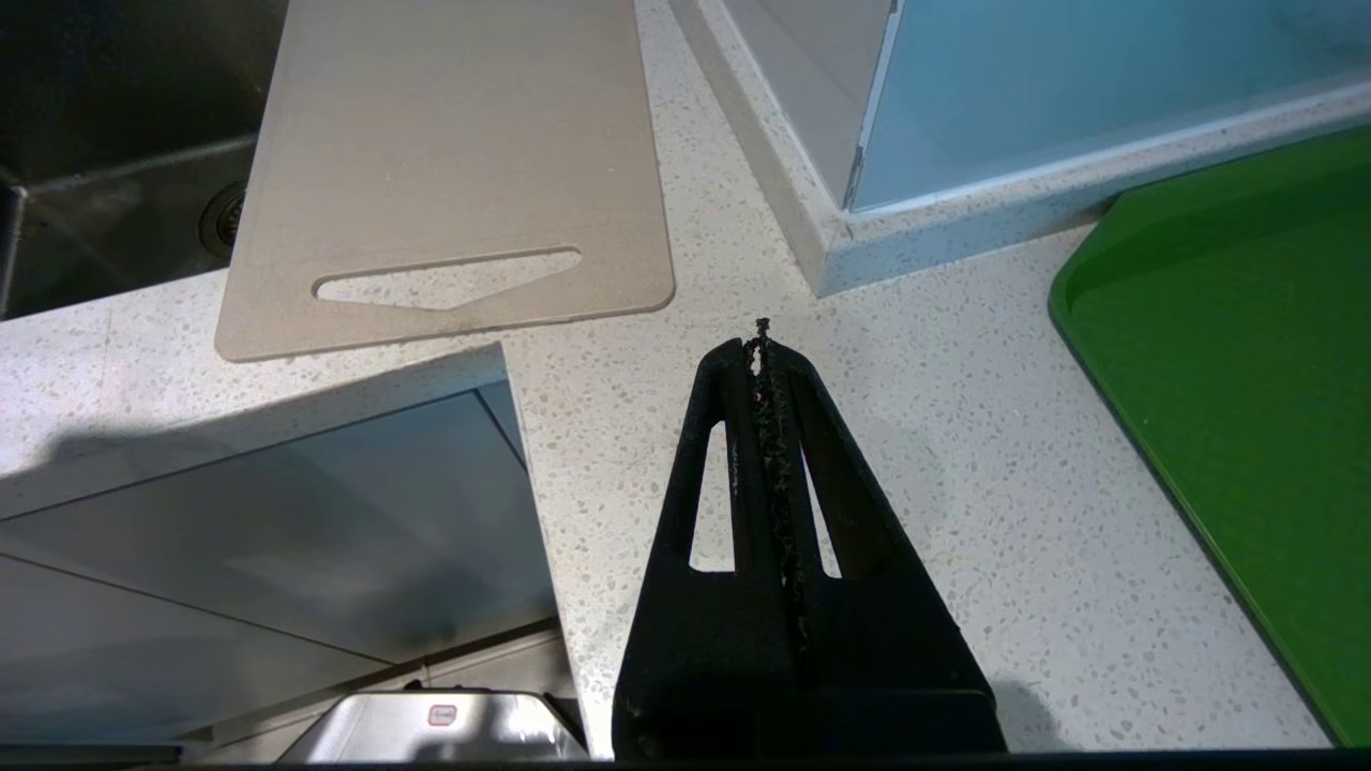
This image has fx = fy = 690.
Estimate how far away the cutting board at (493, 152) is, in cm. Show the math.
Real size ≈ 23.7 cm
Edge pixels: (249, 183), (651, 133)
Size in pixels = √((651 - 249)² + (183 - 133)²) = 405 px
Distance = focal length · real size / size in pixels = 690 · 23.7 / 405 = 40.4 cm
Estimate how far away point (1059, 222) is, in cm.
36.9
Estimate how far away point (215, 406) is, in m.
0.342
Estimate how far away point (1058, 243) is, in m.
0.373
